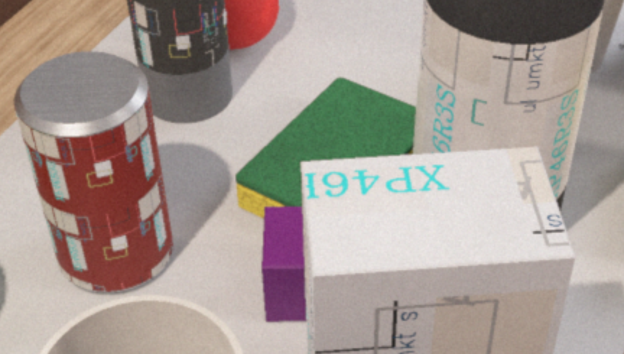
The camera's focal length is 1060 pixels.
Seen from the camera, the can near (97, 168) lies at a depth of 52 cm.
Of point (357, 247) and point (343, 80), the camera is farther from point (343, 80).
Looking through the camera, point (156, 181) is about 56 cm away.
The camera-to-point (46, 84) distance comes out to 53 cm.
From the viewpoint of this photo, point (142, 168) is 54 cm away.
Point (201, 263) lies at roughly 61 cm from the camera.
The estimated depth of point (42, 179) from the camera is 54 cm.
